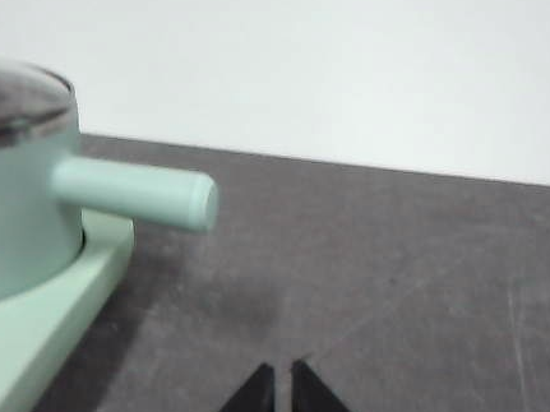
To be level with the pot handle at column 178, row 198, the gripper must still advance 18 cm.
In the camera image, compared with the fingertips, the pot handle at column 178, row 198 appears higher.
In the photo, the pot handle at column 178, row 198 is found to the left of the gripper.
